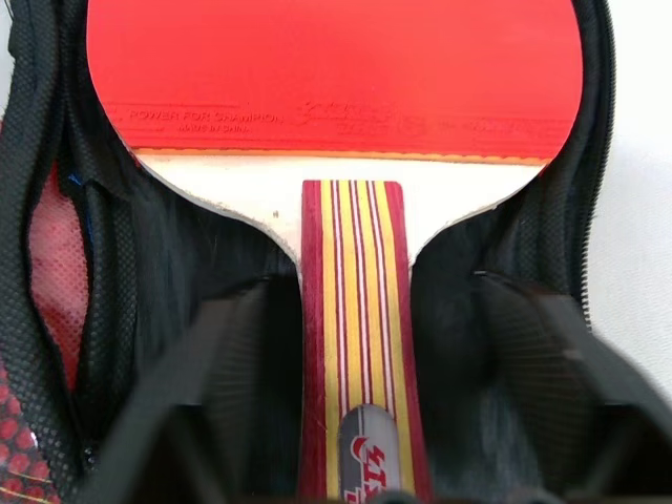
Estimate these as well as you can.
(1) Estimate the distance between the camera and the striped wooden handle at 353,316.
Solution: 92 mm
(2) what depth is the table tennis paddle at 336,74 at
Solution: 119 mm
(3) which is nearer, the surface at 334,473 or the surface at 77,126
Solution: The surface at 334,473
